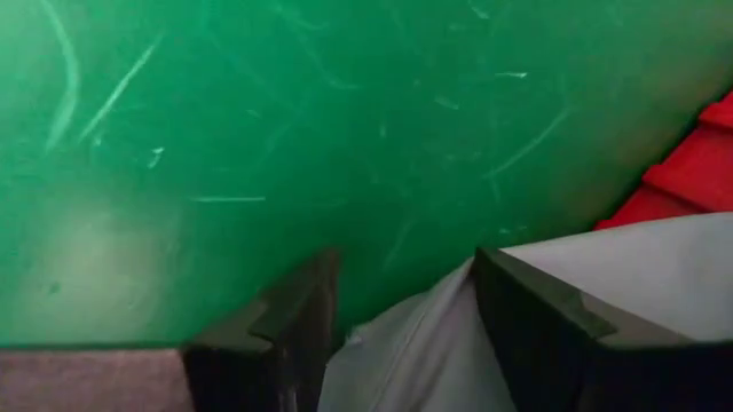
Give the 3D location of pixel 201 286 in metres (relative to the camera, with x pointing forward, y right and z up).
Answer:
(0.090, -0.040, -0.019)

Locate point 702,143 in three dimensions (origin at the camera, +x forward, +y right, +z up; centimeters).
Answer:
(11.8, 10.8, 2.0)

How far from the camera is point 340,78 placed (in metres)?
0.078

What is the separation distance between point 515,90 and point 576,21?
0.023 meters

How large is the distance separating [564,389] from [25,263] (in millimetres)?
103

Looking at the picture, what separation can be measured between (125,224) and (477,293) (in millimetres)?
86

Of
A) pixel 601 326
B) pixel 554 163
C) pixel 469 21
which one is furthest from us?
pixel 554 163

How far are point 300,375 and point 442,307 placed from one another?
4.5 cm

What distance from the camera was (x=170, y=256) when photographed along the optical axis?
0.271 ft

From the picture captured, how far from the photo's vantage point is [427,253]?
0.115 metres

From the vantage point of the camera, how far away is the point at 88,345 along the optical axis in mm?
85

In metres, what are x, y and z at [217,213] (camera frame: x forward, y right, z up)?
(0.082, -0.033, -0.001)

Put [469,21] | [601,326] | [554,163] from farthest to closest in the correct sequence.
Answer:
[554,163] → [469,21] → [601,326]

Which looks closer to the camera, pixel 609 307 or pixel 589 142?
pixel 609 307

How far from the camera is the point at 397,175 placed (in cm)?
9.7

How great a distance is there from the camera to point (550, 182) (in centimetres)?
12.0

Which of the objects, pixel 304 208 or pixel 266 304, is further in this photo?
pixel 304 208

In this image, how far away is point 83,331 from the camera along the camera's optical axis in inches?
3.26

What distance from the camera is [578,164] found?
0.397 ft

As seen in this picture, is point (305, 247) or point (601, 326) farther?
point (305, 247)

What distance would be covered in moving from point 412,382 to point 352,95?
0.241 ft

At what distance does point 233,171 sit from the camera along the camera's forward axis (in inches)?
3.08

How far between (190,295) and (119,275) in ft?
0.053
